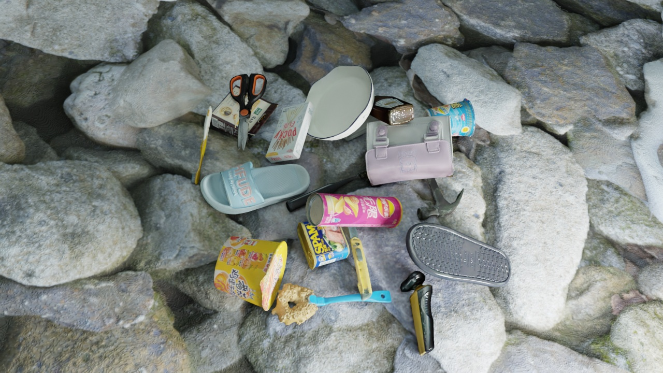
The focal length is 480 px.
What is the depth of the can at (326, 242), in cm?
102.2
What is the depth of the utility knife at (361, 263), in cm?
103.0
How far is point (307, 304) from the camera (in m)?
0.948
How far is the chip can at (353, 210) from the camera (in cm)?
101.3
